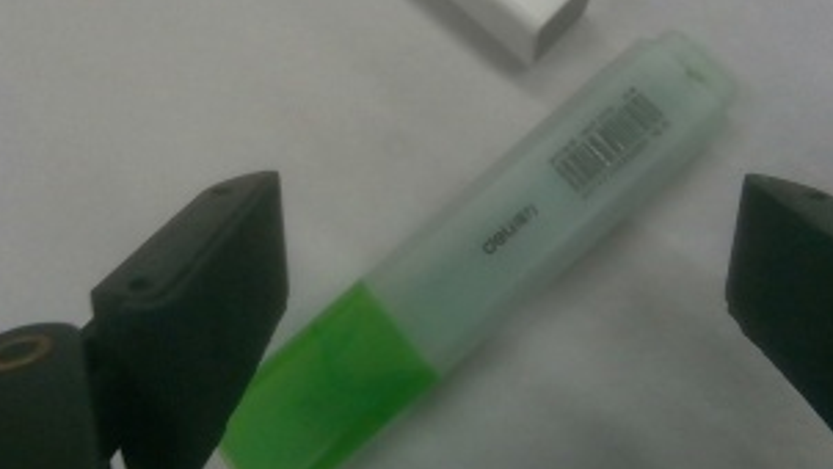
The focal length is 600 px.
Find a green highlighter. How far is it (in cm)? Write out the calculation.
Position in the image: (489, 257)
Edges: (433, 221), (509, 308)
Span in pixels = √((509 − 433)² + (308 − 221)²) = 116 px
Real span ≈ 2.1 cm
Depth = focal length × real span ÷ span in pixels = 600 × 2.1 ÷ 116 = 10.9 cm
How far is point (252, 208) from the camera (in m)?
0.083
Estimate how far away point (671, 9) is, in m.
0.137
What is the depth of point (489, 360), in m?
0.122
